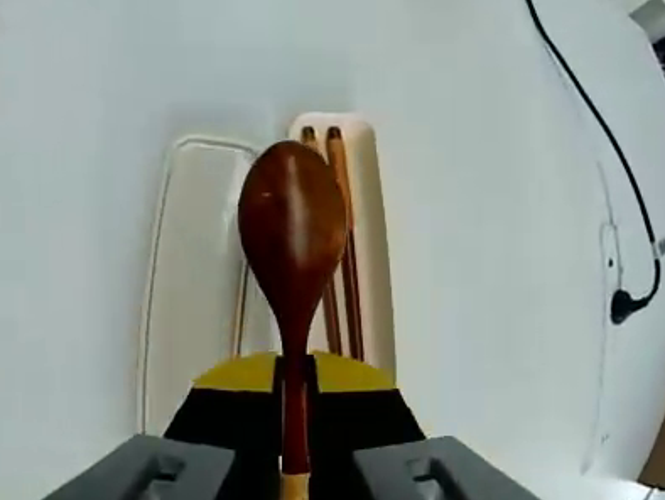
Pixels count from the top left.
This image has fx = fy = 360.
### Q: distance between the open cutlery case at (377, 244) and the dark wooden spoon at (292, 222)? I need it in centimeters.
8.2

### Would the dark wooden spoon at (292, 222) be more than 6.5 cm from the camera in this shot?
Yep

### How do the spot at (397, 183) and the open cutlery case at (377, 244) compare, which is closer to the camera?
open cutlery case at (377, 244)

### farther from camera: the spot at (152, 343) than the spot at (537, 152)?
Nope

